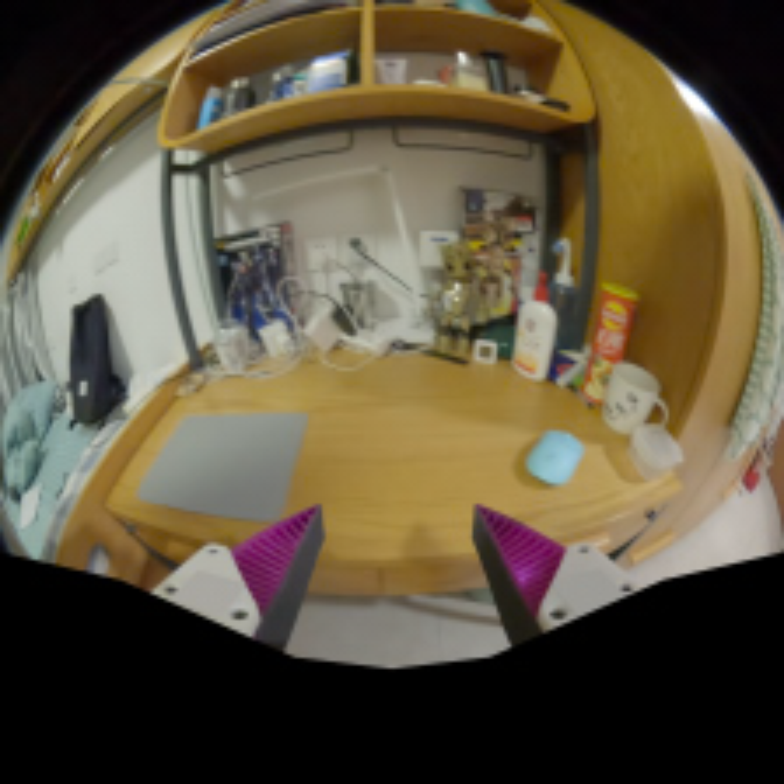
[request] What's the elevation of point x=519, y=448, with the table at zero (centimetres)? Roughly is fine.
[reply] 0 cm
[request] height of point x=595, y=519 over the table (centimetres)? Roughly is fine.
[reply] 0 cm
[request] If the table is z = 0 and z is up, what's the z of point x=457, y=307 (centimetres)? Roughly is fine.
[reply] 9 cm
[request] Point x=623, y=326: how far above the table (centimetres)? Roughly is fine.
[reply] 16 cm
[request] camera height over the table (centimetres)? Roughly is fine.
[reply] 30 cm
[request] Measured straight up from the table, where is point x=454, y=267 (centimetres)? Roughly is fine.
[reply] 18 cm
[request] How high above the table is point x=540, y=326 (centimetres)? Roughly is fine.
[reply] 11 cm
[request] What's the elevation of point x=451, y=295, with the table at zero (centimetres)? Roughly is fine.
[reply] 11 cm
